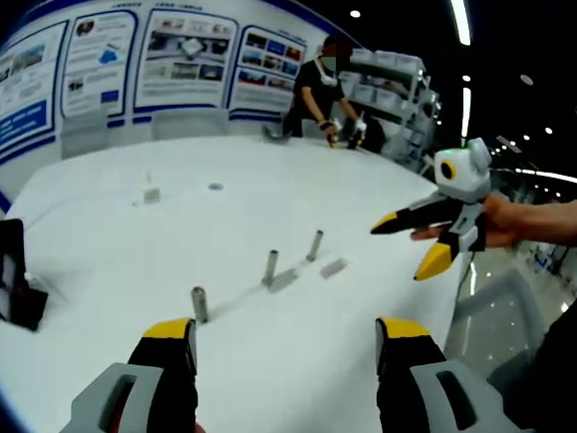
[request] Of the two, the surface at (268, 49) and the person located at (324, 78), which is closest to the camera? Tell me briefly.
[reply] Should be the person located at (324, 78).
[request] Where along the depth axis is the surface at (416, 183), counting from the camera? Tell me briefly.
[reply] 4 feet, roughly.
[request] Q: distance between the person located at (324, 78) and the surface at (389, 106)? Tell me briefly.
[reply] About 4 feet, straight-line.
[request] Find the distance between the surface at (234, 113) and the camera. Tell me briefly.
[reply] I'd say 7 feet.
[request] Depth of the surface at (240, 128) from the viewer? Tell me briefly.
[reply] Roughly 7 feet.
